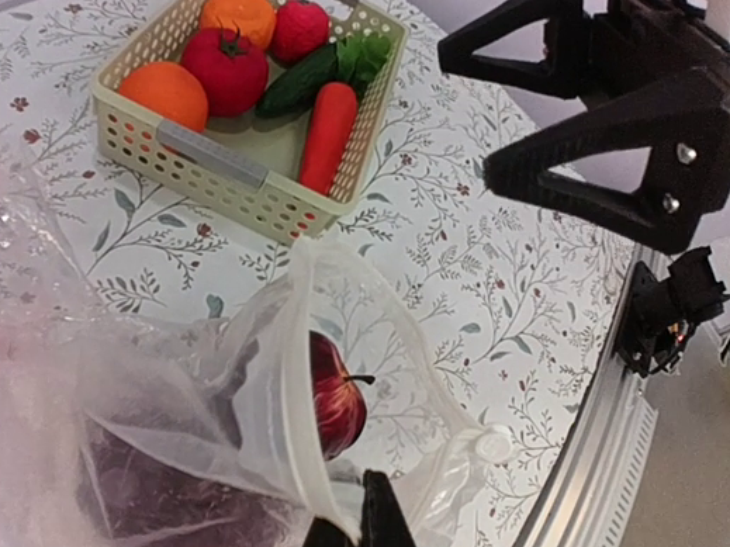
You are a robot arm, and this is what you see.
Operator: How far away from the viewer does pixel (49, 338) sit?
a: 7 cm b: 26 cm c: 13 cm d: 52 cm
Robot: b
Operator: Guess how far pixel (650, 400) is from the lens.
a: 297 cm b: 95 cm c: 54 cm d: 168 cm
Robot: c
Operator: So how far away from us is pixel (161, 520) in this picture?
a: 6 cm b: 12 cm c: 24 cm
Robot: c
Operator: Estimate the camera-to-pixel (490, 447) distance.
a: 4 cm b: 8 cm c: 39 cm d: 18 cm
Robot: c
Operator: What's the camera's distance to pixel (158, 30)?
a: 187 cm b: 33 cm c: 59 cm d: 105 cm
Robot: b
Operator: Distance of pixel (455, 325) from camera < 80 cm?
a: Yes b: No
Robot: a
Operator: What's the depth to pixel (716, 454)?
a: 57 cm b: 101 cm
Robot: a
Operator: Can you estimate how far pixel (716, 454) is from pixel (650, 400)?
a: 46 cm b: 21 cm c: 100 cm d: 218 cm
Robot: b
